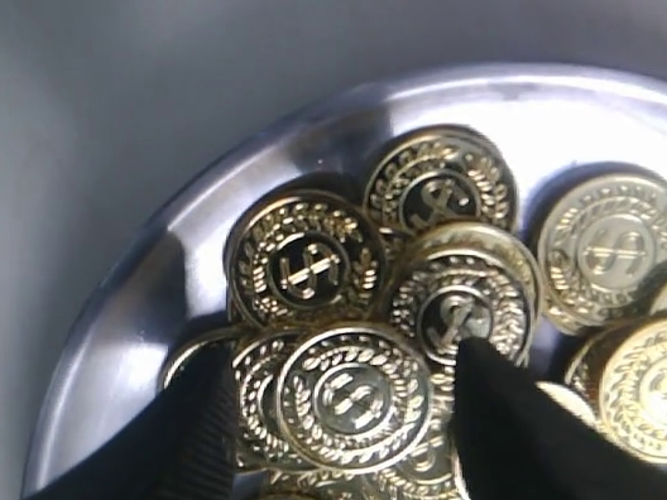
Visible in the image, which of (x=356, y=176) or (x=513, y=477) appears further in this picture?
(x=356, y=176)

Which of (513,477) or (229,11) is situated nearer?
(513,477)

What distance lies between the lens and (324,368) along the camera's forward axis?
0.135m

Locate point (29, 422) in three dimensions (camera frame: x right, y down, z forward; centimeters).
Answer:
(-6.9, 3.9, 14.5)

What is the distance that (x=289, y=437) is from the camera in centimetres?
14.0

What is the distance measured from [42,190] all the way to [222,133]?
0.042 m

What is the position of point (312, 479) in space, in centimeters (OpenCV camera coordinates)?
(-0.5, 5.1, 14.4)

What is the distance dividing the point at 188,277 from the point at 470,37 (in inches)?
3.16

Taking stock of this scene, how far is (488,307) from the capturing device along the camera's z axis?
13.6cm

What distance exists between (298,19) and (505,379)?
85 mm

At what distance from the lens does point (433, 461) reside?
14.3 centimetres

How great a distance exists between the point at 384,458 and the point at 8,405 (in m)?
0.086

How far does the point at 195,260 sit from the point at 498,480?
0.073 m

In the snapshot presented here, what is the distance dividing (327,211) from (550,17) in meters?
0.064

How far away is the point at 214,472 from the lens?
10.4 centimetres

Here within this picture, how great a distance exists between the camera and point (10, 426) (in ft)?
0.477

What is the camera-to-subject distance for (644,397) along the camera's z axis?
138mm

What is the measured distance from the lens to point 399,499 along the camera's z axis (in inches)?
5.71

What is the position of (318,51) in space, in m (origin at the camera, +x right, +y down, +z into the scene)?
(-0.003, -0.044, 0.134)

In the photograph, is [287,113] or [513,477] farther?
[287,113]

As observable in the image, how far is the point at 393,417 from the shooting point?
0.455ft
